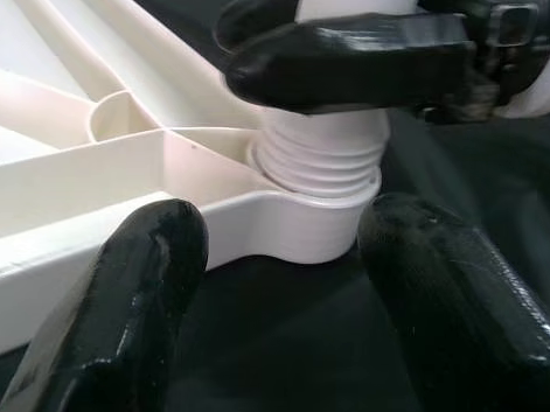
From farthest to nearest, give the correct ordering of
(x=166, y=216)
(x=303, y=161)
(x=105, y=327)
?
(x=303, y=161)
(x=166, y=216)
(x=105, y=327)

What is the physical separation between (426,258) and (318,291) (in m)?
0.063

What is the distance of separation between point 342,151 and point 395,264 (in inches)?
1.26

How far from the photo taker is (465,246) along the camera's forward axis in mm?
73

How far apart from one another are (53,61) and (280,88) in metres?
0.141

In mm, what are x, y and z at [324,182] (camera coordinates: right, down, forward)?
(12, -6, 115)

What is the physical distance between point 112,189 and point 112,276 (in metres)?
0.071

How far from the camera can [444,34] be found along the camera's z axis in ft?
0.364

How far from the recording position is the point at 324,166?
113 mm

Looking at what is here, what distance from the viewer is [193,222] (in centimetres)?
8.9

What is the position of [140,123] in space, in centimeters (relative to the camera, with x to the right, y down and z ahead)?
(-4.1, -2.5, 14.1)

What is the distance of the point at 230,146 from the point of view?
0.136m

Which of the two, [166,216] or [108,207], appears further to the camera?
[108,207]

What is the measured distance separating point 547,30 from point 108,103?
0.122m

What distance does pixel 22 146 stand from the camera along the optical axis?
0.149 meters

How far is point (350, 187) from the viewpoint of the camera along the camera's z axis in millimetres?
117

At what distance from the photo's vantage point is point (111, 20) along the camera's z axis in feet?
0.742

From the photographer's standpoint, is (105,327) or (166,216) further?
(166,216)

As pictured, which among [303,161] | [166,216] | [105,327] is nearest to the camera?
[105,327]

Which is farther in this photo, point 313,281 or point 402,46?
point 313,281

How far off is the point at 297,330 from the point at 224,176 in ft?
0.147

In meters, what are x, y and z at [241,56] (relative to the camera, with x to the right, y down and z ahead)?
(-0.007, -0.033, 0.102)

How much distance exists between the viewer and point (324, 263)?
0.471 feet
